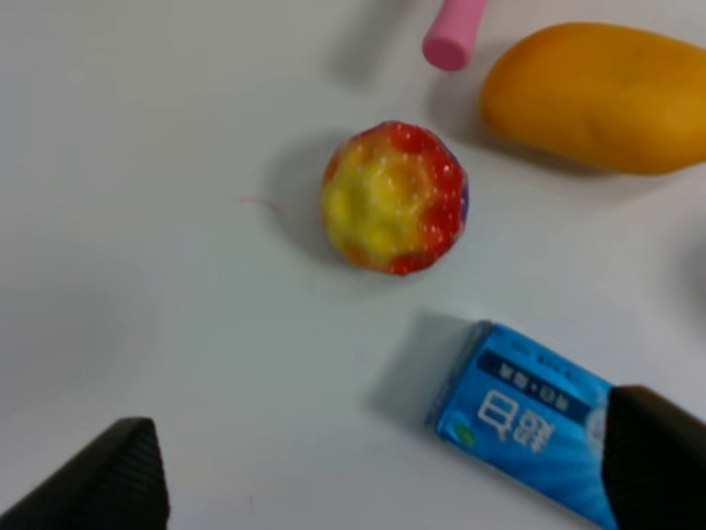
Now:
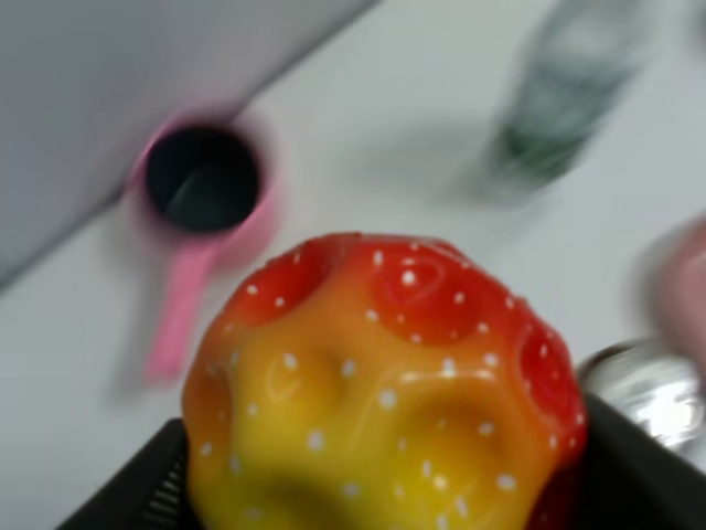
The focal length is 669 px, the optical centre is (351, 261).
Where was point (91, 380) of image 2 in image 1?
[315, 89]
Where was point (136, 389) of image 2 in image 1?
[365, 115]
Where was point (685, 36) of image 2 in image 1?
out of view
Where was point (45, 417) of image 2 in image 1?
[255, 115]
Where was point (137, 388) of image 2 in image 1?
[366, 114]
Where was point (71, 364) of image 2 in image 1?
[296, 64]
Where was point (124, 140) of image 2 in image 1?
out of view
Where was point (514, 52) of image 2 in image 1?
out of view
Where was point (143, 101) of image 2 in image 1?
out of view
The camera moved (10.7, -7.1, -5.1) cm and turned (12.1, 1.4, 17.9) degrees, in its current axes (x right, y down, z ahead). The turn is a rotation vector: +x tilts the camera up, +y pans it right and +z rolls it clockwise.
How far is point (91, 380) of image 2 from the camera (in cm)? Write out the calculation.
Match in image 1: (315, 89)
Lens distortion: small
With the camera's turn undone = (315, 89) rotated by (-12.1, -1.4, -17.9) degrees = (272, 253)
Shift in x = 272 − 91 = 181 px
Pixels from centre = 272 − 351 = -79 px
Depth = (focal length × move right − pixels from centre × move ahead) / shift = (669 × 10.7 − (-79) × (-5.1)) / 181 = (7158.3 − 402.9) / 181 = 6755.4 / 181 = 37.3 cm
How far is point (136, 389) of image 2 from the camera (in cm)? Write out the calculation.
Match in image 1: (365, 115)
Lens distortion: small
With the camera's turn undone = (365, 115) rotated by (-12.1, -1.4, -17.9) degrees = (326, 261)
Shift in x = 326 − 136 = 190 px
Pixels from centre = 326 − 351 = -25 px
Depth = (focal length × move right − pixels from centre × move ahead) / shift = (669 × 10.7 − (-25) × (-5.1)) / 190 = (7158.3 − 127.5) / 190 = 7030.8 / 190 = 37.0 cm
